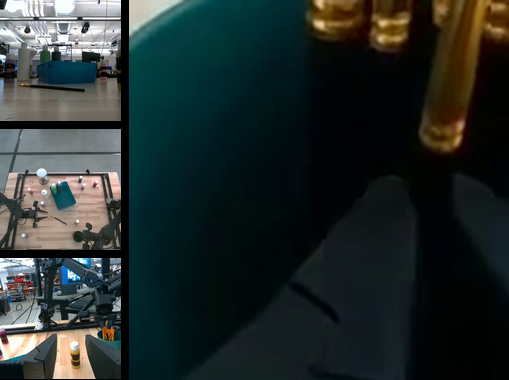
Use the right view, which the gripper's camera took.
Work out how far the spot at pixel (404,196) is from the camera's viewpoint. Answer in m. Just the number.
0.099

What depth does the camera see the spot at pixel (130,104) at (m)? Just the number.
0.122

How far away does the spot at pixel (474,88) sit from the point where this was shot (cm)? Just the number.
10.9

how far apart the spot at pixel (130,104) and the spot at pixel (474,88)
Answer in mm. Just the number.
50

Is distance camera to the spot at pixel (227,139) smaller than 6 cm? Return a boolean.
False

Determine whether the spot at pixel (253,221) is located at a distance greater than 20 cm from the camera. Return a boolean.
False

